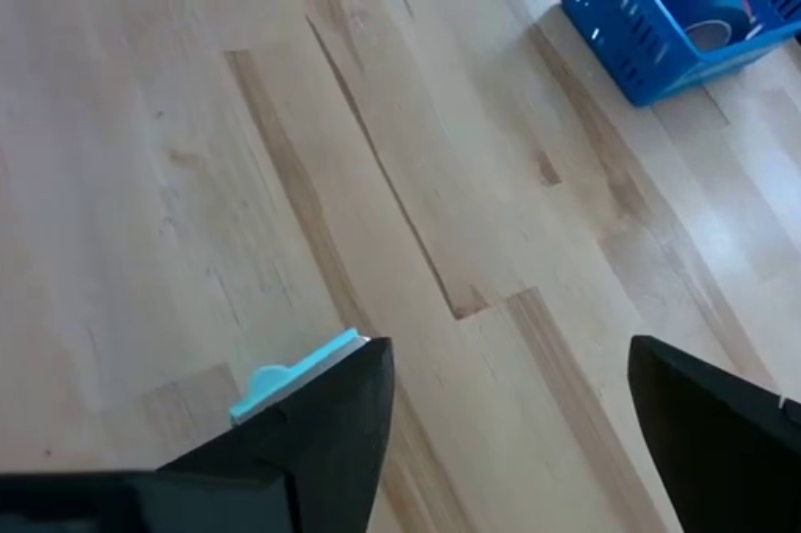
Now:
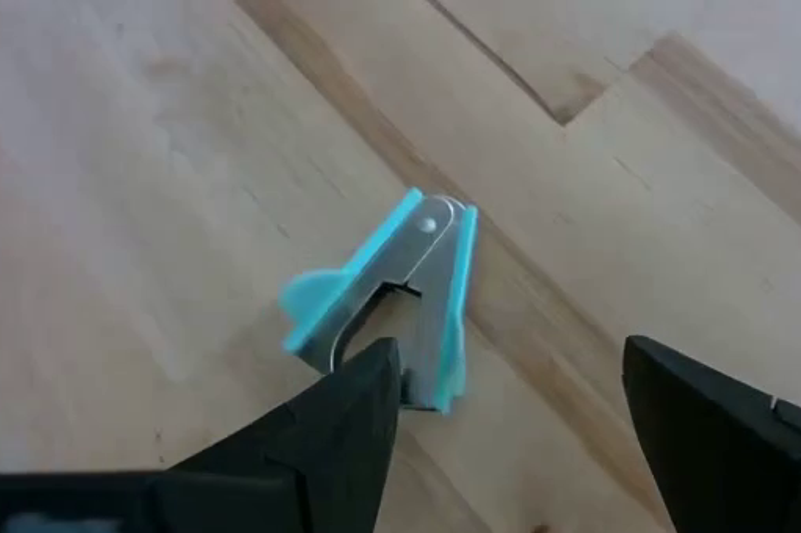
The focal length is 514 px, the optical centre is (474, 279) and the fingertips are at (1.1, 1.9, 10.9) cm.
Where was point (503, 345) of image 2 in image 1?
[384, 477]
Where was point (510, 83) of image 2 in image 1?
[432, 280]
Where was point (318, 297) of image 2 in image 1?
[270, 383]
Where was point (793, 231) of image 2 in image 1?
[568, 436]
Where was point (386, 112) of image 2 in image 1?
[345, 265]
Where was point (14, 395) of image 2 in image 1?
out of view
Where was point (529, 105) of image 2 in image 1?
[439, 299]
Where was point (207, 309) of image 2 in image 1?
[146, 358]
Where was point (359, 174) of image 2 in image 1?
[312, 302]
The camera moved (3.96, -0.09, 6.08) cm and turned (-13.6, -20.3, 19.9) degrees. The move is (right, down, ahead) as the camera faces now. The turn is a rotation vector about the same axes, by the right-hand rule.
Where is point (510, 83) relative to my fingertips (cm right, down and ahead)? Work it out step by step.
Match in image 1: (432, 280)
Lens distortion: small
With the camera's turn undone = (432, 280) rotated by (13.6, 20.3, -19.9) degrees = (597, 137)
Disparity in x = 597 - 510 = 87 px
Pixels from centre = 597 - 474 = 123 px
Depth = (focal length * move right - pixels from centre * move ahead) / disparity = (514 * 3.96 - 123 * 6.08) / 87 = (2035.44 - 747.84) / 87 = 1287.6 / 87 = 14.8 cm
Right of the camera = (x - centre x) * depth / focal length = (510 - 474) * 14.8 / 514 = 1.0 cm
Down from the camera = (y - centre y) * depth / focal length = (83 - 279) * 14.8 / 514 = -5.6 cm
Offset = (right, down, depth) - fingertips = (1.0, -5.6, 14.8) - (1.1, 1.9, 10.9) = (-0.1, -7.5, 3.9) cm
Between the fingers? no
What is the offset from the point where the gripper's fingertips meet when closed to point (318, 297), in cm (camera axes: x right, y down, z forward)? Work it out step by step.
Match in image 1: (270, 383)
Lens distortion: small
With the camera's turn undone = (270, 383) rotated by (13.6, 20.3, -19.9) degrees = (484, 286)
Disparity in x = 484 - 318 = 166 px
Pixels from centre = 484 - 474 = 10 px
Depth = (focal length * move right - pixels from centre * move ahead) / disparity = (514 * 3.96 - 10 * 6.08) / 166 = (2035.44 - 60.8) / 166 = 1974.64 / 166 = 11.9 cm
Right of the camera = (x - centre x) * depth / focal length = (318 - 474) * 11.9 / 514 = -3.6 cm
Down from the camera = (y - centre y) * depth / focal length = (297 - 279) * 11.9 / 514 = 0.4 cm
Offset = (right, down, depth) - fingertips = (-3.6, 0.4, 11.9) - (1.1, 1.9, 10.9) = (-4.7, -1.5, 1.0) cm
Between the fingers? maybe
